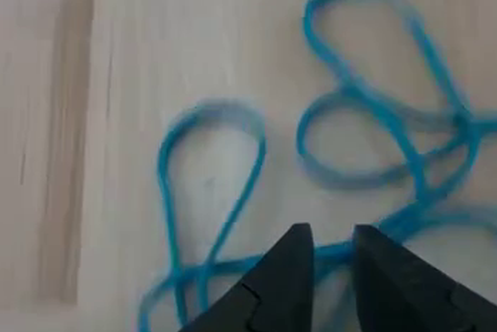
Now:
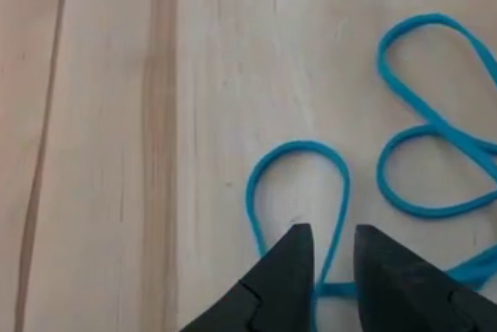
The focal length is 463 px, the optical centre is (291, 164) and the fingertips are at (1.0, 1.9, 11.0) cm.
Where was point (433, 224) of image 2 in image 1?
[347, 189]
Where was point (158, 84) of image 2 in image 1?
[72, 31]
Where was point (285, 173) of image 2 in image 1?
[201, 137]
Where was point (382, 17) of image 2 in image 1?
out of view
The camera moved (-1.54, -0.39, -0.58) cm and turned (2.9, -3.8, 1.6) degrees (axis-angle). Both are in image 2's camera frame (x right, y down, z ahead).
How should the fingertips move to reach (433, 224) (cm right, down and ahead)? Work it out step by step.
In image 1: (347, 189)
Lens distortion: small
Without the rotation = (347, 189) rotated by (-2.9, 3.8, -1.6) degrees = (380, 211)
Parallax in x = 380 - 433 = -53 px
Pixels from centre = 380 - 291 = 89 px
Depth = (focal length * move right - pixels from centre * move ahead) / parallax = (463 * (-1.54) - 89 * (-0.58)) / (-53) = (-713.02 - (-51.62)) / (-53) = -661.4 / (-53) = 12.5 cm
Right of the camera = (x - centre x) * depth / focal length = (433 - 291) * 12.5 / 463 = 3.8 cm
Down from the camera = (y - centre y) * depth / focal length = (224 - 164) * 12.5 / 463 = 1.6 cm
From the fingertips = (right, down, depth) - fingertips = (3.8, 1.6, 12.5) - (1.0, 1.9, 11.0) = (2.8, -0.3, 1.5) cm
Between the fingers? no
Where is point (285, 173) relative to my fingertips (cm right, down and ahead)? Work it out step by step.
In image 1: (201, 137)
Lens distortion: small
Without the rotation = (201, 137) rotated by (-2.9, 3.8, -1.6) degrees = (232, 163)
Parallax in x = 232 - 285 = -53 px
Pixels from centre = 232 - 291 = -59 px
Depth = (focal length * move right - pixels from centre * move ahead) / parallax = (463 * (-1.54) - (-59) * (-0.58)) / (-53) = (-713.02 - 34.22) / (-53) = -747.24 / (-53) = 14.1 cm
Right of the camera = (x - centre x) * depth / focal length = (285 - 291) * 14.1 / 463 = -0.2 cm
Down from the camera = (y - centre y) * depth / focal length = (173 - 164) * 14.1 / 463 = 0.3 cm
From the fingertips = (right, down, depth) - fingertips = (-0.2, 0.3, 14.1) - (1.0, 1.9, 11.0) = (-1.2, -1.6, 3.1) cm
Between the fingers? no
